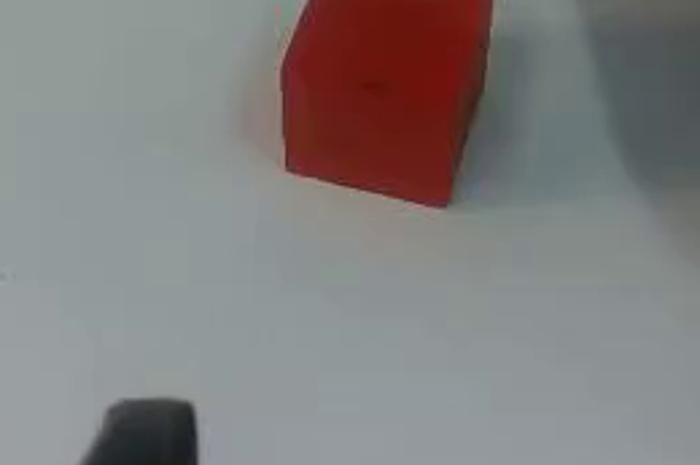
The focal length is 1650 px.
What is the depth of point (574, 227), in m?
0.457
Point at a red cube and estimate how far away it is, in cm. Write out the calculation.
Position in the image: (389, 41)
Endpoints: (289, 49), (477, 94)
Apparent size = sqrt((477 - 289)^2 + (94 - 49)^2) = 193 px
Physical size ≈ 5.1 cm
Depth = focal length * physical size / apparent size = 1650 * 5.1 / 193 = 43.6 cm
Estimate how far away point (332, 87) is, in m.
0.435
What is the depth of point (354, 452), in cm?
41.8
